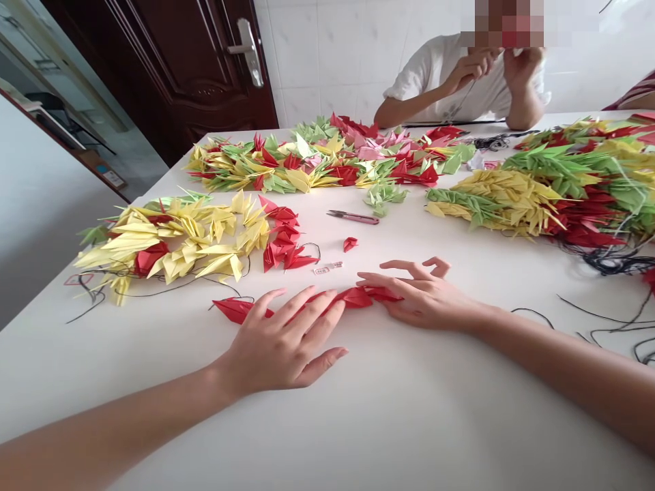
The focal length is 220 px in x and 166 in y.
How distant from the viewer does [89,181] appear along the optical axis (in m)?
0.868

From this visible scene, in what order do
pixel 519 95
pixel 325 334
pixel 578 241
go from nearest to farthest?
pixel 325 334
pixel 578 241
pixel 519 95

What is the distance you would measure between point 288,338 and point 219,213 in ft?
1.066

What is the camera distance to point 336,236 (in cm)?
38.9

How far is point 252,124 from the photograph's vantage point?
4.676 ft

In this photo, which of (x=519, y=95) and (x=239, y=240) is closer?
(x=239, y=240)

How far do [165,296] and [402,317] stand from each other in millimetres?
334

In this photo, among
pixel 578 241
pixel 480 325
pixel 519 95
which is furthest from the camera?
pixel 519 95

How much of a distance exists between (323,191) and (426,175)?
0.769 feet

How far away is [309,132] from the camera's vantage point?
0.734 m

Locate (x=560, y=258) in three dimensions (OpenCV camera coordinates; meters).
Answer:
(0.366, 0.027, 0.355)

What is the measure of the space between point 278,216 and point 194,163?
381mm

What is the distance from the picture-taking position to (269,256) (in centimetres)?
32.8

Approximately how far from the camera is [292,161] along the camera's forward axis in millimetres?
510

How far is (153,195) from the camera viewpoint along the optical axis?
53.5 centimetres

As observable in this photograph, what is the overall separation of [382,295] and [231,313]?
0.199 metres

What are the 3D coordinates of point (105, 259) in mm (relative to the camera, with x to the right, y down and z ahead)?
(-324, 26, 300)

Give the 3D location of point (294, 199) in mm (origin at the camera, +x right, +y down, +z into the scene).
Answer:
(-75, -136, 479)

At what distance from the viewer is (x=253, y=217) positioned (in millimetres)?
393

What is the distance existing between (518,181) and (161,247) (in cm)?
59.8

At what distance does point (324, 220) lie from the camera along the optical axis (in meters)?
0.424

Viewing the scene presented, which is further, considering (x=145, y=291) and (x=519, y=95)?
(x=519, y=95)

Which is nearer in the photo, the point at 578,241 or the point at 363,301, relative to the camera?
the point at 363,301
